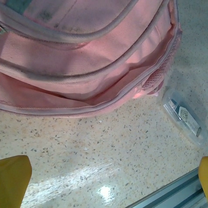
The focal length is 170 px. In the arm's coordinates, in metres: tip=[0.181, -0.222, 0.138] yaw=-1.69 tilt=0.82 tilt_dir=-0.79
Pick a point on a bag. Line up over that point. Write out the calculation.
Bag: pixel (82, 56)
Spot straight below the gripper: (55, 145)
Offset right in the picture ≈ -0.003 m
Offset up in the picture ≈ 0.078 m
Picture right, in the arm's axes = (cos(yaw), sin(yaw)) = (cos(-1.69), sin(-1.69)) = (-0.119, -0.993)
Picture up, in the arm's axes = (-sin(yaw), cos(yaw)) = (0.993, -0.119)
Move = offset right × picture right + offset up × picture up = -0.003 × (-0.119, -0.993) + 0.078 × (0.993, -0.119) = (0.078, -0.006) m
Goal = tip + move = (0.181, -0.222) + (0.078, -0.006) = (0.259, -0.228) m
Length of the move = √(0.078² + (-0.006)²) = 0.078 m
Lined up before moving (within 0.02 m)? 0.078 ≥ 0.02, so no
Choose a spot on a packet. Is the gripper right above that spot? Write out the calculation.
Packet: pixel (185, 117)
Spot straight below the gripper: (55, 145)
Offset right in the picture ≈ 0.221 m
Offset up in the picture ≈ 0.040 m
Picture right, in the arm's axes = (cos(yaw), sin(yaw)) = (cos(-1.69), sin(-1.69)) = (-0.119, -0.993)
Picture up, in the arm's axes = (-sin(yaw), cos(yaw)) = (0.993, -0.119)
Move = offset right × picture right + offset up × picture up = 0.221 × (-0.119, -0.993) + 0.040 × (0.993, -0.119) = (0.013, -0.224) m
Goal = tip + move = (0.181, -0.222) + (0.013, -0.224) = (0.194, -0.446) m
Length of the move = √(0.013² + (-0.224)²) = 0.224 m
Lined up (within 0.02 m)? 0.224 ≥ 0.02, so no
